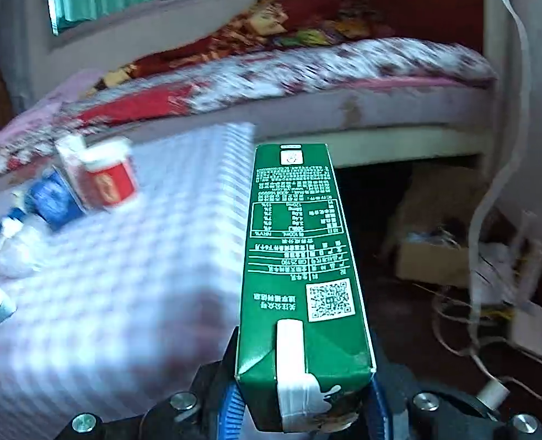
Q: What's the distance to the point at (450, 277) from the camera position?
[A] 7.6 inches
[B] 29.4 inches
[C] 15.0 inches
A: B
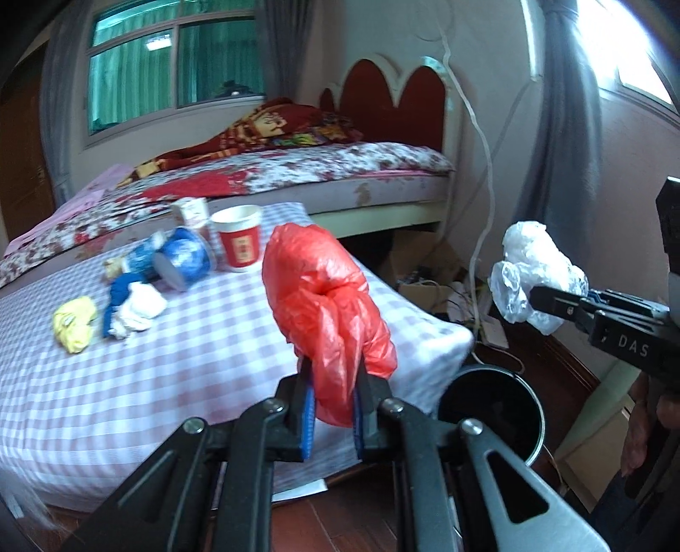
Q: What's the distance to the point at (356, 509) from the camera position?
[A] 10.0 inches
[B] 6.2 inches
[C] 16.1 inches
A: C
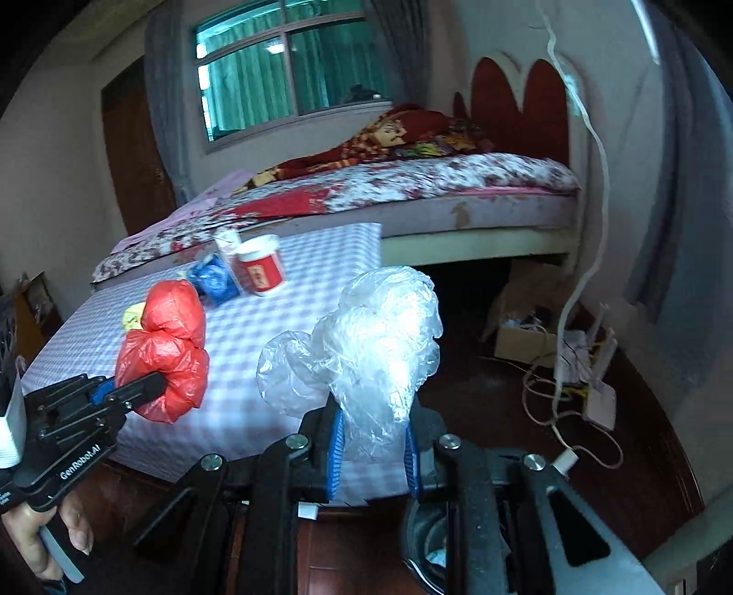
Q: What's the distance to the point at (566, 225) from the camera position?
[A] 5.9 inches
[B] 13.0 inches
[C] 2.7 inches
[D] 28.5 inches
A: D
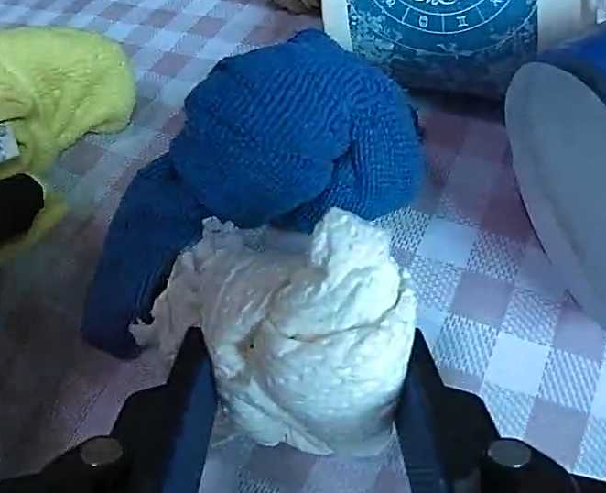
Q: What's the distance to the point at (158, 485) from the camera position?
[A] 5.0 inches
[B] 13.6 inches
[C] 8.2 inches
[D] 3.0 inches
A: D
